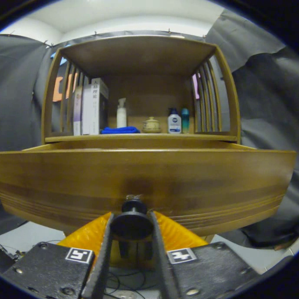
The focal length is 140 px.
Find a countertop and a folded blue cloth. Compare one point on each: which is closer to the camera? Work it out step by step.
Countertop: pixel (140, 138), depth ≈ 32.0 cm
Folded blue cloth: pixel (120, 130), depth ≈ 51.0 cm
Depths: 32.0 < 51.0
Closer: countertop
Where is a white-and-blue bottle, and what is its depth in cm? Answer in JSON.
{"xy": [174, 121], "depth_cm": 59.6}
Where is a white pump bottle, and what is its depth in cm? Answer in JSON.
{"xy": [122, 113], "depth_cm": 59.0}
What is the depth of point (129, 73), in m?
0.579
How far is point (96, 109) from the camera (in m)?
0.479
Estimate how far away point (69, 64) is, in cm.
37.0
